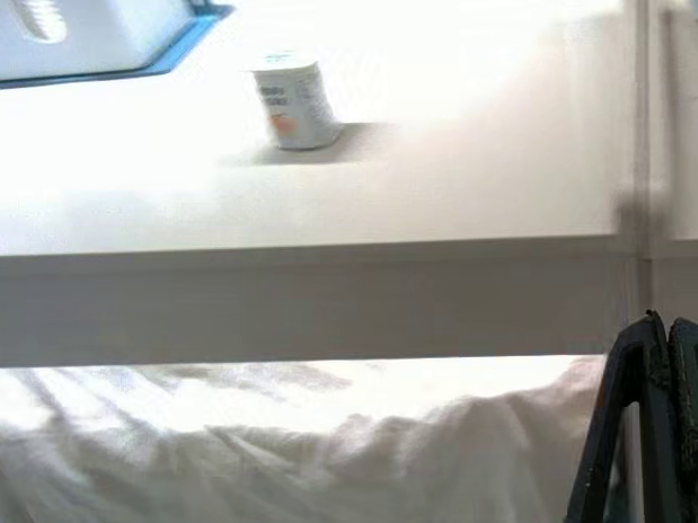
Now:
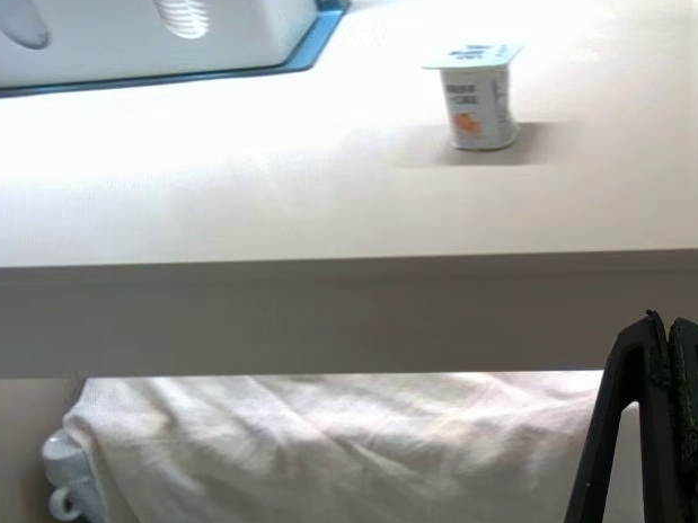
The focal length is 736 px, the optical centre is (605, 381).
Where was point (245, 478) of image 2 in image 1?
[129, 470]
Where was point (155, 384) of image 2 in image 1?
[40, 379]
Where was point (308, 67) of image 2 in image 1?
[169, 70]
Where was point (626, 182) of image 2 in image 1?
[423, 177]
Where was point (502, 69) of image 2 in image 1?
[309, 71]
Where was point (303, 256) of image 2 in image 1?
[101, 249]
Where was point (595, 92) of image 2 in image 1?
[428, 93]
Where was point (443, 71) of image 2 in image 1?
[256, 74]
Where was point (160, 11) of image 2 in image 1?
[20, 16]
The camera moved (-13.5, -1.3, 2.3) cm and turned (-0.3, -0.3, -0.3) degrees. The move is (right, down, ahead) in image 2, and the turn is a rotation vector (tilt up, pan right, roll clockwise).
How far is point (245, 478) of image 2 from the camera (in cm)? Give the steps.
Match in image 1: (129, 470)
Lens distortion: small
With the camera's turn undone = (129, 470) rotated by (0.3, 0.3, 0.3) degrees = (134, 463)
Shift in x = 134 − 245 = -111 px
Pixels from centre = 134 − 605 = -471 px
Depth = (focal length × move right − pixels from centre × move ahead) / shift = (736 × (-13.5) − (-471) × 2.3) / (-111) = (-9936 − (-1083.3)) / (-111) = -8852.7 / (-111) = 79.8 cm
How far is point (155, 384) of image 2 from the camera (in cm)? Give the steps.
Match in image 1: (40, 379)
Lens distortion: too large to triangulate
Depth by eye ≈ 80.1 cm
